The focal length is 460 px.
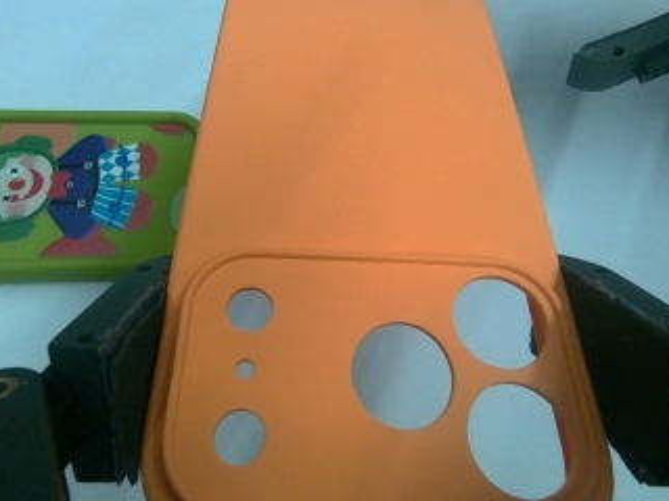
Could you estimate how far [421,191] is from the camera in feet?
0.281

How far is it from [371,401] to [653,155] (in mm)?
206

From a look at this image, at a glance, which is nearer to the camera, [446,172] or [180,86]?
[446,172]

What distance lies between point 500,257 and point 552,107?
20.9 cm

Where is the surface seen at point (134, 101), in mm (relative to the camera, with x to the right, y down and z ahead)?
(-96, -71, 214)

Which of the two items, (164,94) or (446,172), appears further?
(164,94)

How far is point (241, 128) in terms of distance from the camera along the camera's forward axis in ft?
0.299

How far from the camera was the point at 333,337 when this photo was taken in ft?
0.244

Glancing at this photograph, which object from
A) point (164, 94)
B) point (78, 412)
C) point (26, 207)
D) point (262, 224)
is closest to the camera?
point (78, 412)

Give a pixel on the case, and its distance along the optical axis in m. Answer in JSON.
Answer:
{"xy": [356, 209], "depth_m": 0.083}

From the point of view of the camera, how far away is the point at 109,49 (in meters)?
0.226

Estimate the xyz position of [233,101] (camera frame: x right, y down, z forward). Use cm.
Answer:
(-2.1, -3.1, 9.4)

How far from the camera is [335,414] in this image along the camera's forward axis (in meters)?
0.070

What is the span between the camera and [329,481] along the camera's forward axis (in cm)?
6.6

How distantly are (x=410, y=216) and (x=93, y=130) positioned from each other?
6.50 inches

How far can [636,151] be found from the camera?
0.246m

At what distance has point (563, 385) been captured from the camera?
75mm

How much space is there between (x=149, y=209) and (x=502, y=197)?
139 millimetres
